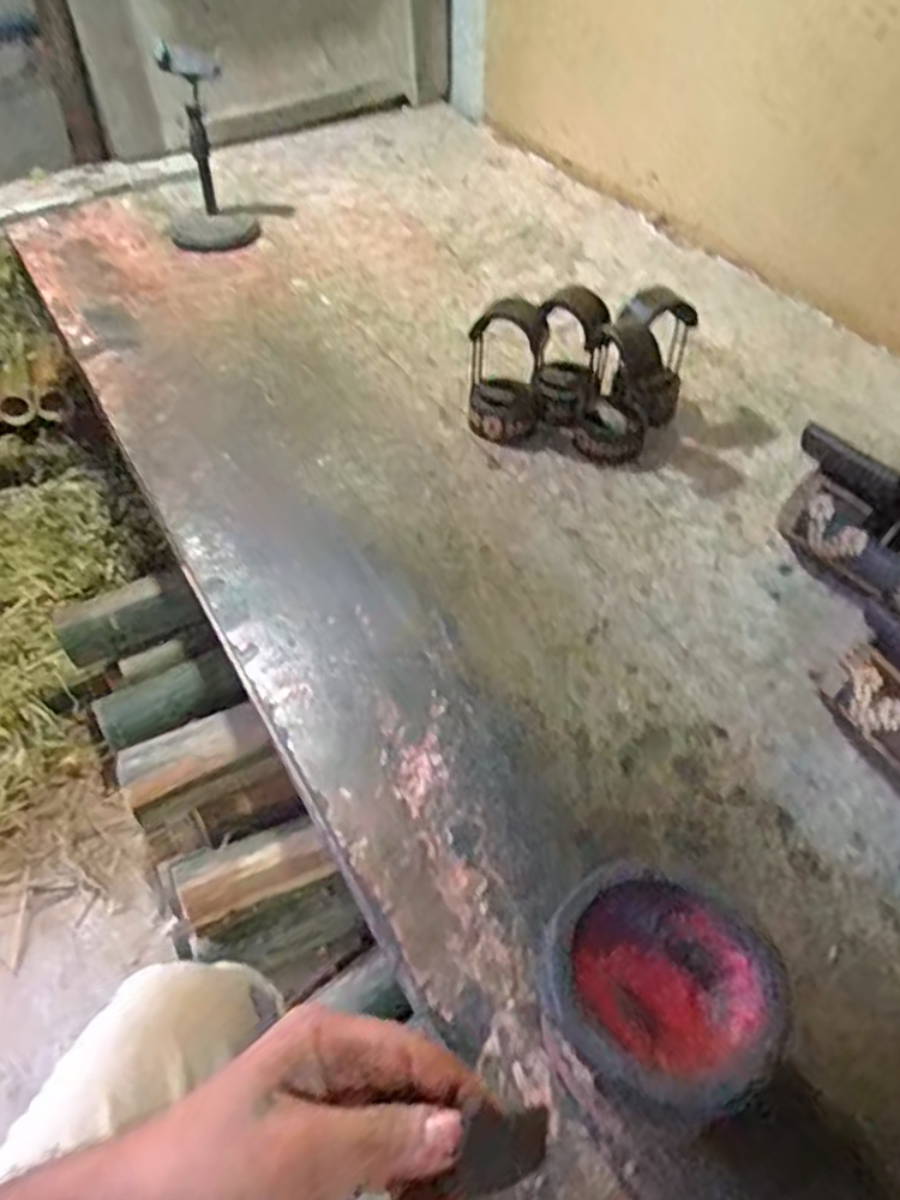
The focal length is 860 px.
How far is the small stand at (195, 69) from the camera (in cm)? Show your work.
Endpoints: (197, 50), (216, 251)
Physical size ≈ 25.6 cm
Apparent size = √((216 − 197)² + (251 − 50)²) = 202 px
Depth = focal length × physical size ÷ apparent size = 860 × 25.6 ÷ 202 = 109.0 cm
